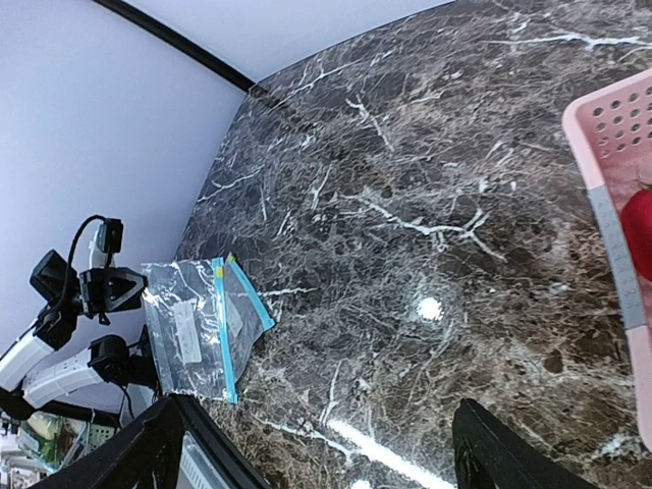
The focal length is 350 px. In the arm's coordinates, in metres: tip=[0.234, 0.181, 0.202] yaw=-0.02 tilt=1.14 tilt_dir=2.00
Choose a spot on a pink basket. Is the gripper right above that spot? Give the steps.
Pink basket: pixel (607, 122)
Going straight down, the gripper lands at: (500, 408)
Gap right in the picture ≈ 0.141 m
Gap up in the picture ≈ 0.152 m
Picture right, in the arm's axes = (cos(yaw), sin(yaw)) = (cos(-0.02), sin(-0.02)) = (1.000, -0.020)
Picture up, in the arm's axes = (-sin(yaw), cos(yaw)) = (0.020, 1.000)
Move = gap right × picture right + gap up × picture up = 0.141 × (1.000, -0.020) + 0.152 × (0.020, 1.000) = (0.144, 0.149) m
Goal = tip + move = (0.234, 0.181) + (0.144, 0.149) = (0.378, 0.330) m
Distance to move = √(0.144² + 0.149²) = 0.207 m
Lined up (within 0.02 m)? 0.207 ≥ 0.02, so no
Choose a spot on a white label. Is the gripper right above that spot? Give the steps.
White label: pixel (184, 316)
Going straight down, the gripper lands at: (500, 408)
Gap right in the picture ≈ -0.353 m
Gap up in the picture ≈ 0.134 m
Picture right, in the arm's axes = (cos(yaw), sin(yaw)) = (cos(-0.02), sin(-0.02)) = (1.000, -0.020)
Picture up, in the arm's axes = (-sin(yaw), cos(yaw)) = (0.020, 1.000)
Move = gap right × picture right + gap up × picture up = -0.353 × (1.000, -0.020) + 0.134 × (0.020, 1.000) = (-0.350, 0.141) m
Goal = tip + move = (0.234, 0.181) + (-0.350, 0.141) = (-0.116, 0.322) m
Distance to move = √((-0.350)² + 0.141²) = 0.377 m
Lined up (within 0.02 m)? 0.377 ≥ 0.02, so no
